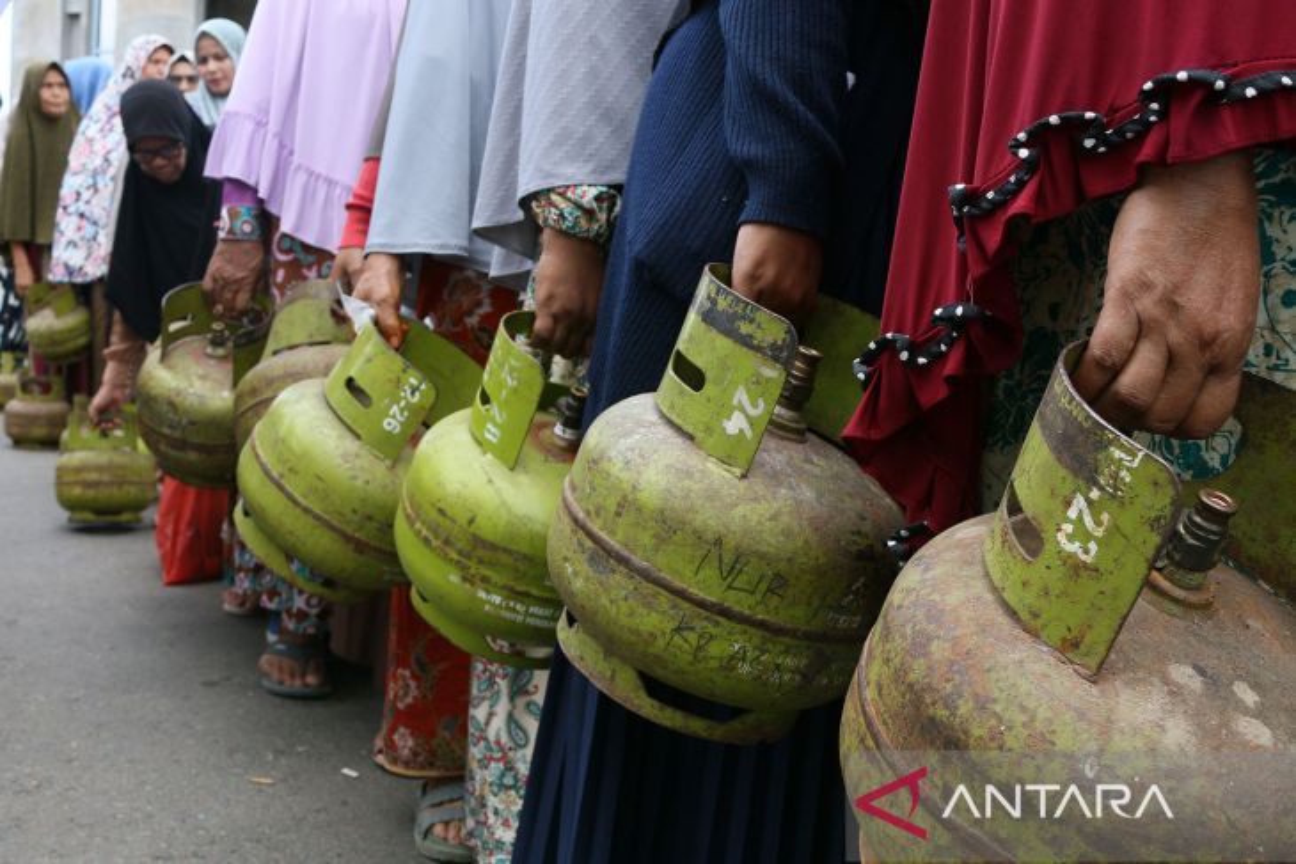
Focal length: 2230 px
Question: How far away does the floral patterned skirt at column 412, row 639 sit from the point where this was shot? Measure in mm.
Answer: Approximately 2705 mm.

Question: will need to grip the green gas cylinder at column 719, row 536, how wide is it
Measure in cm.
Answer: Approximately 25.7 cm.

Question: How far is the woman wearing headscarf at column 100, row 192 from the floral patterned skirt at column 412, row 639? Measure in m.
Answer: Approximately 2.630 m.

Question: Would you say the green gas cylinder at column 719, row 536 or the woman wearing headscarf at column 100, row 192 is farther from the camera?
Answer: The woman wearing headscarf.

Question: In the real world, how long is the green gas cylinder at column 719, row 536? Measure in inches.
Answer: Approximately 14.3 in.

